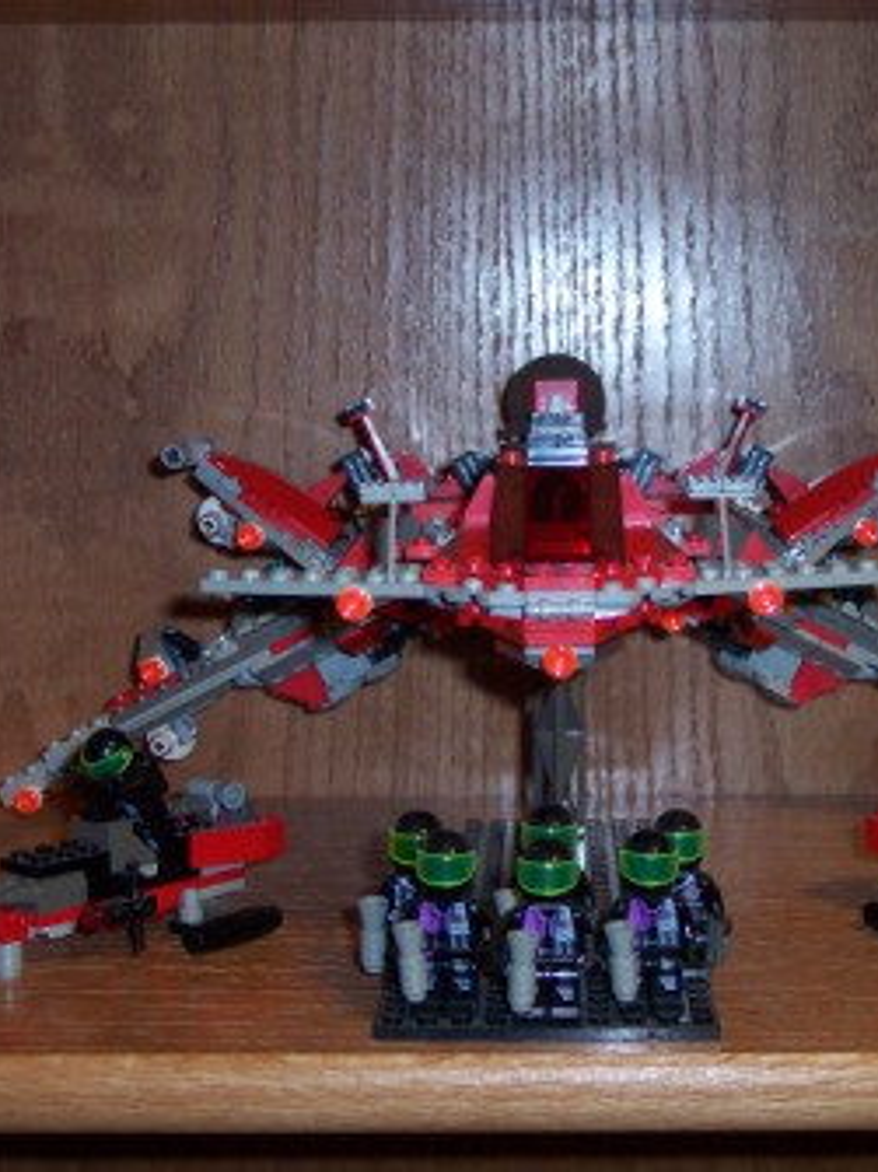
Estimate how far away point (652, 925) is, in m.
0.54
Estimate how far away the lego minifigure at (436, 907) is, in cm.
55.1
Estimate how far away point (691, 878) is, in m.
0.56
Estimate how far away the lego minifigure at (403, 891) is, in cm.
57.0
